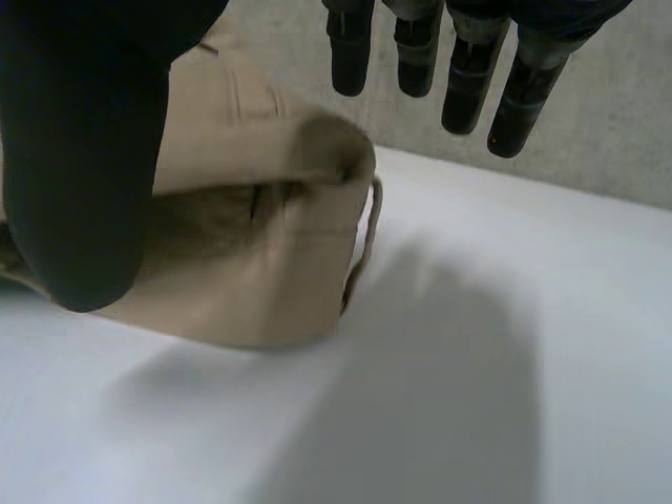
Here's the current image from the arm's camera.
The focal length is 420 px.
how far away is pixel (470, 364) from pixel (629, 147)
[cm]
36.4
I want to know how far pixel (590, 139) is from the camera. [cm]
46.7
Depth estimate for pixel (470, 364), please. [cm]
25.6
What's the range from the camera to pixel (477, 424)? [cm]
22.1
I need to know which of pixel (91, 437) and pixel (596, 393) is farther from the camera.
pixel (596, 393)
For pixel (331, 290) and pixel (629, 147), which is farther from the camera?
pixel (629, 147)
Estimate the real-world distance between pixel (590, 139) and pixel (91, 437). [cm]
53.7
